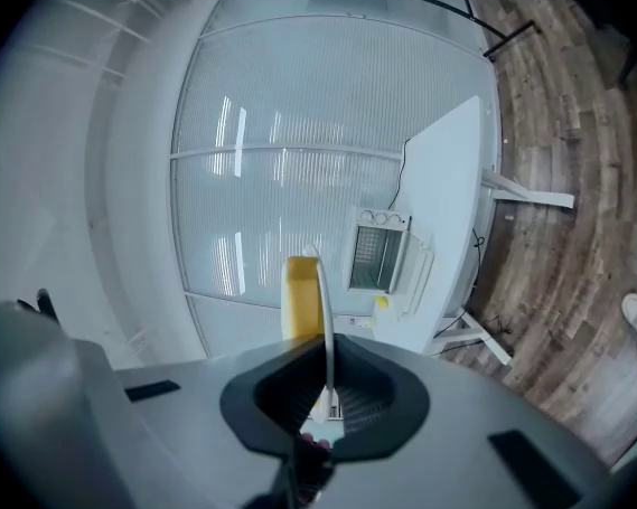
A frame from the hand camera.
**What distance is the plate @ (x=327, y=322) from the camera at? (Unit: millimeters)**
103 mm

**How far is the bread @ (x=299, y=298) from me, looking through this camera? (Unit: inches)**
4.4 in

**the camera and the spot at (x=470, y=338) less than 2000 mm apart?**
yes

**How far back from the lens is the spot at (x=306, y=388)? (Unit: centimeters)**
8.5 cm

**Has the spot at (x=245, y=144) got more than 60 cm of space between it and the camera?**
yes

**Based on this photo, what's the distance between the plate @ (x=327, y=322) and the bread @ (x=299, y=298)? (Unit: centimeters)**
2.5 cm

